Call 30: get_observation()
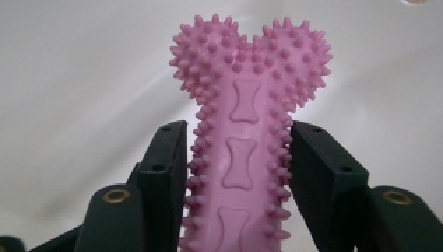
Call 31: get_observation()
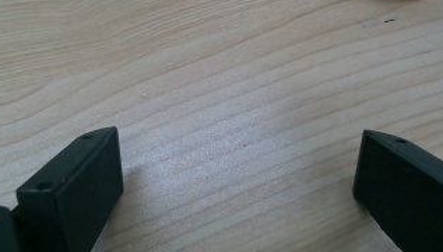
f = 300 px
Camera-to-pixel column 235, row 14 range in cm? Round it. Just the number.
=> 14
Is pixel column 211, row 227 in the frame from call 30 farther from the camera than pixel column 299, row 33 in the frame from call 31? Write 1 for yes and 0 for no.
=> 0
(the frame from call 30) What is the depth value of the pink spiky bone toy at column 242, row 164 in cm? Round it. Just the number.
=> 8
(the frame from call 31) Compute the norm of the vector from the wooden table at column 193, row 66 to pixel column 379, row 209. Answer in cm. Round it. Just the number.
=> 8
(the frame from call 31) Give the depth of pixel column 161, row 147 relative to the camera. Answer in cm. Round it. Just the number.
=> 11
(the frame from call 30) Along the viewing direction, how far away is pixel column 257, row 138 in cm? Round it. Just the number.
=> 9
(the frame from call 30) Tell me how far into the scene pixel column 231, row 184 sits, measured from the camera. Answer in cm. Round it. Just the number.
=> 8
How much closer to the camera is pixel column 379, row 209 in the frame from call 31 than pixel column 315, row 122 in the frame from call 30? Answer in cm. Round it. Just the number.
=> 16
